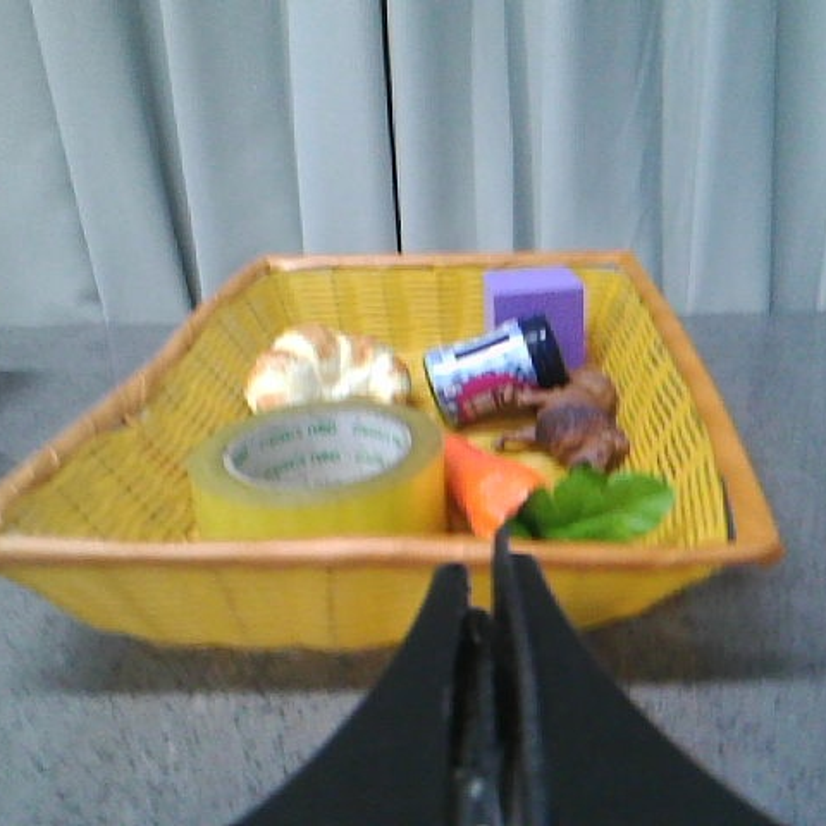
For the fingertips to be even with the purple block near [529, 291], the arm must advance 43 cm.
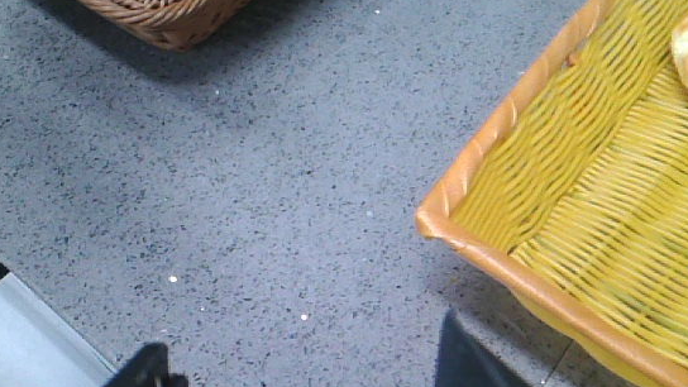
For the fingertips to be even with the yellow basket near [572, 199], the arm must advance 22 cm.
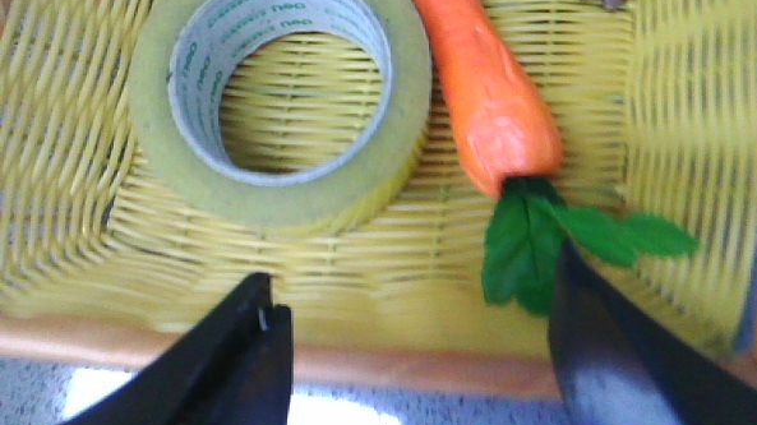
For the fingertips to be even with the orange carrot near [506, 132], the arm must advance 12 cm.
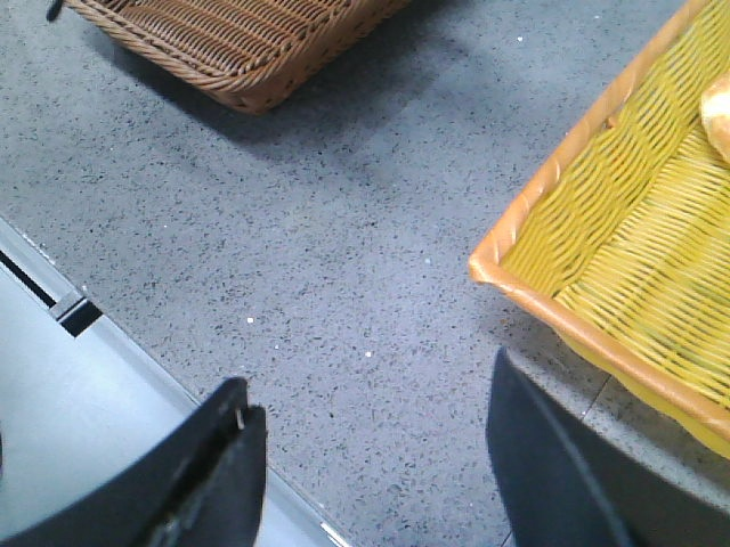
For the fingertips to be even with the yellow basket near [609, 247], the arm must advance 22 cm.
